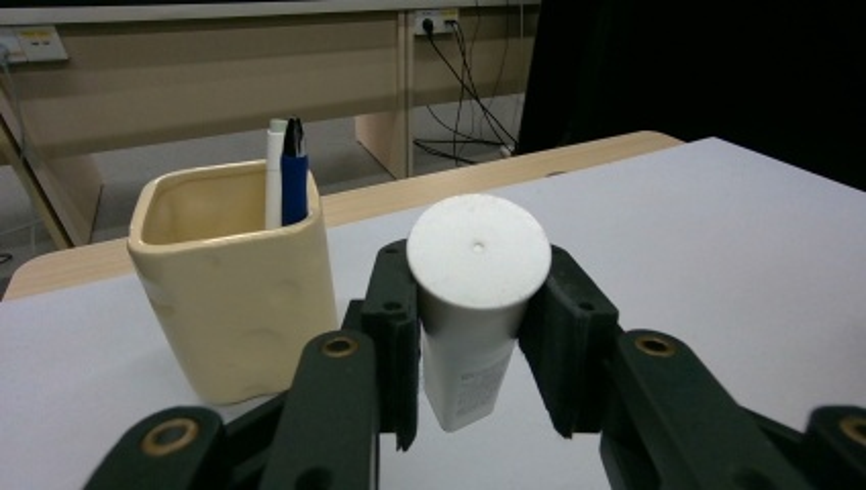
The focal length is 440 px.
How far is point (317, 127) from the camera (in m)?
2.443
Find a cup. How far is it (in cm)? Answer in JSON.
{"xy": [235, 276], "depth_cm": 19.7}
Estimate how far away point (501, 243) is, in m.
0.091
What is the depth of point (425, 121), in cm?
217.9
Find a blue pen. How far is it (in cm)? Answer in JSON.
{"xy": [293, 160], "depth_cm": 19.3}
